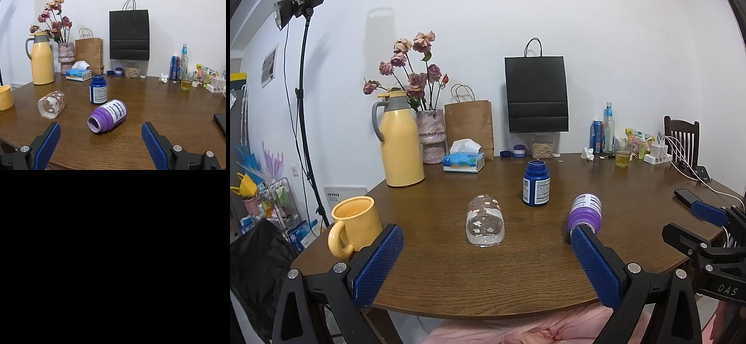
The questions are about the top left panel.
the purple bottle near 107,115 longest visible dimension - 109 millimeters
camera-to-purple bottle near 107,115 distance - 283 millimeters
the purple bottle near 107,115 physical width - 63 millimeters
